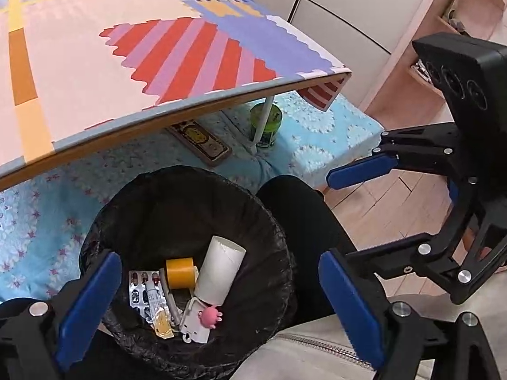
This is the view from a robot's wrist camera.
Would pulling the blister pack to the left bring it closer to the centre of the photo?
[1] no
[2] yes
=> 1
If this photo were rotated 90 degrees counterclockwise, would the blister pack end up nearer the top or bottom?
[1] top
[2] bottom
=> 2
